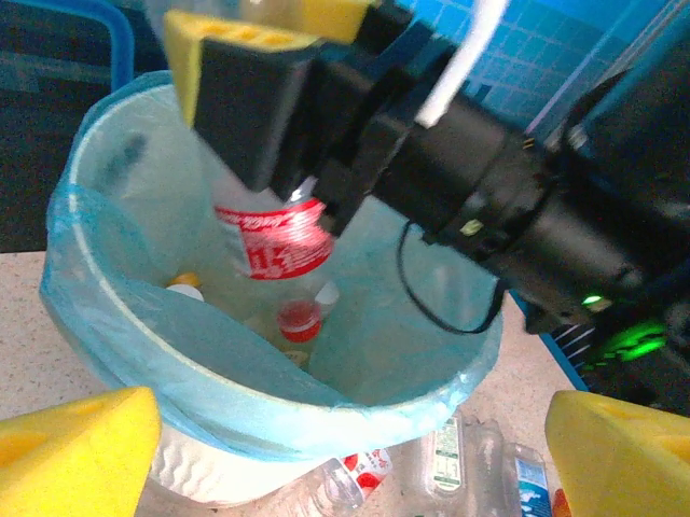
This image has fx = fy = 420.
Q: Pixel (478,157) is less than 72 mm from camera, true?
A: No
Q: Compared with pixel (483,325), is pixel (322,184) farther from the camera?
A: No
Q: Figure out the depth difference between pixel (295,208) and the closer pixel (634,143)
A: About 79 mm
Q: So how far away from us is pixel (42,321) in this picture?
A: About 434 mm
Q: Guess how far pixel (436,499) is from the lens.
A: About 434 mm
Q: Give the 3D distance separating pixel (483,325) and pixel (42,321).
A: About 441 mm
